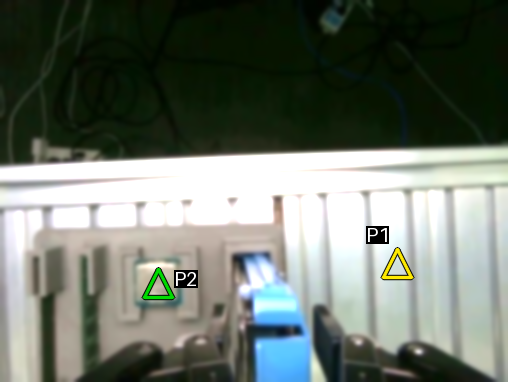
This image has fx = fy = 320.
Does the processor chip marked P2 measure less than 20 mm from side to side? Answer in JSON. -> {"result": false}
